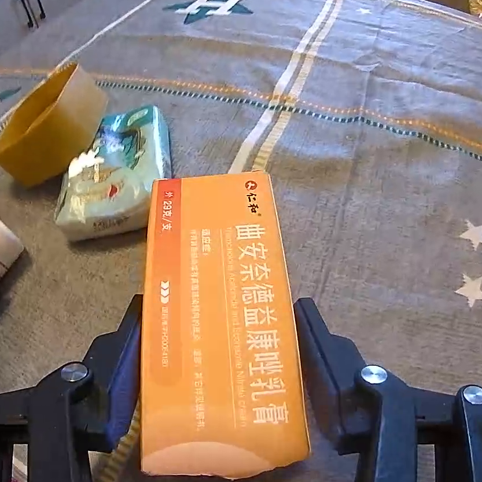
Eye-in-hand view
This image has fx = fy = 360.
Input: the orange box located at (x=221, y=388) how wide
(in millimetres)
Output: 45
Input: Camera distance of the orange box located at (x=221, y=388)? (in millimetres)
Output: 86
